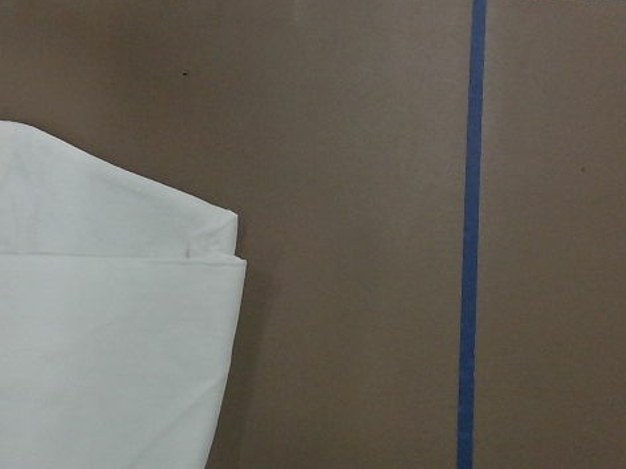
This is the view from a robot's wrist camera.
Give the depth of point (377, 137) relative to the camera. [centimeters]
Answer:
The depth is 45 centimeters.
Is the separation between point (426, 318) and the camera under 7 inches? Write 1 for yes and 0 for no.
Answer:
0
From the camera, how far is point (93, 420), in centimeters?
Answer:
It's roughly 40 centimeters from the lens.
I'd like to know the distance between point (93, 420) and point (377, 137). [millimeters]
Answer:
About 277 millimeters apart.
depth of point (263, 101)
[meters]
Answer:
Close to 0.45 meters.
